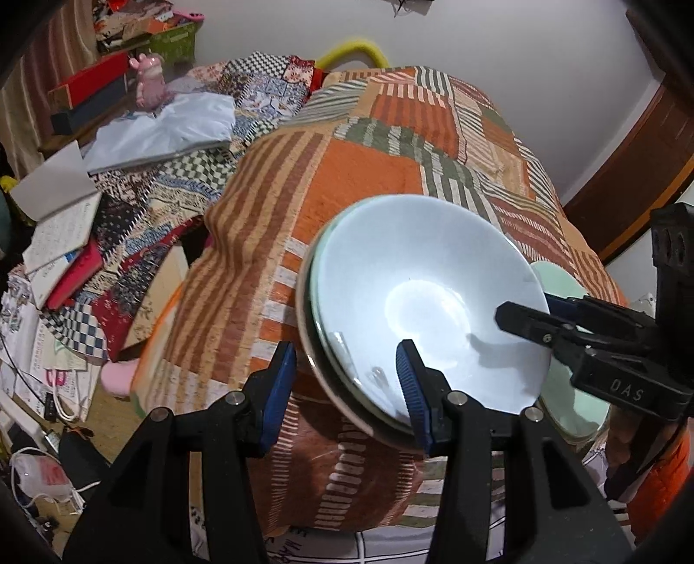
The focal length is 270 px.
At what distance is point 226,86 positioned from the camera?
2.154 ft

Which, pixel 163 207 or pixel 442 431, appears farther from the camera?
pixel 163 207

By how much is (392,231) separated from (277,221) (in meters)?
0.08

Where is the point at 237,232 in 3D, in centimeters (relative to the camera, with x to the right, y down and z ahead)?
(-8.5, -3.6, 19.0)

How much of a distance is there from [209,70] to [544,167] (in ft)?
7.73

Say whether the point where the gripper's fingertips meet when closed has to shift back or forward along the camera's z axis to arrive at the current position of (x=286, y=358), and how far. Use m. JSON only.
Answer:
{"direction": "back", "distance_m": 0.032}

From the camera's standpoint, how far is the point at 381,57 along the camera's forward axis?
1102mm

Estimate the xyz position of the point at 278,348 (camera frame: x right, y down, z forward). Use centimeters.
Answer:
(-2.8, 2.8, 10.4)

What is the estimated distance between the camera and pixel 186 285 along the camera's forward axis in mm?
206

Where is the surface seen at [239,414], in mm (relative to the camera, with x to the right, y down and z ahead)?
(-33, 40, 68)

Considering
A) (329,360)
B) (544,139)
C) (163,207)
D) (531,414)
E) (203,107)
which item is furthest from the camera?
(544,139)

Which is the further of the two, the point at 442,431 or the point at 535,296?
the point at 535,296

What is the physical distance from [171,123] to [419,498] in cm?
74.3

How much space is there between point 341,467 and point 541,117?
2.18 m

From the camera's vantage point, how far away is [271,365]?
0.09 m

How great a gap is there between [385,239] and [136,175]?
55.2 centimetres

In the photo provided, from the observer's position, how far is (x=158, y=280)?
0.27 meters

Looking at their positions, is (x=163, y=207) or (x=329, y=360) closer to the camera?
(x=329, y=360)

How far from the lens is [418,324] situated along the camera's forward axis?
0.16 m

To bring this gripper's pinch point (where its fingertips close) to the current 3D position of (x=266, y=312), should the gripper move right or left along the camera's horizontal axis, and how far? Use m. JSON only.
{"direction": "left", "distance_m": 0.046}

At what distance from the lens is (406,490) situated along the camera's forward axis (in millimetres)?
116

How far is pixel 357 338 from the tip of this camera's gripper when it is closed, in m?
0.008

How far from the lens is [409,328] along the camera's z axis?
158mm

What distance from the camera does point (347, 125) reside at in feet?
1.06

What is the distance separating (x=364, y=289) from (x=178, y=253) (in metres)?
0.27

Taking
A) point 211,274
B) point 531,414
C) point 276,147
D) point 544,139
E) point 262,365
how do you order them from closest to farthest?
1. point 531,414
2. point 262,365
3. point 211,274
4. point 276,147
5. point 544,139

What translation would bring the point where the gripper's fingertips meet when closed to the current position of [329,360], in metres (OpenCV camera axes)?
(-0.007, -0.003, -0.029)
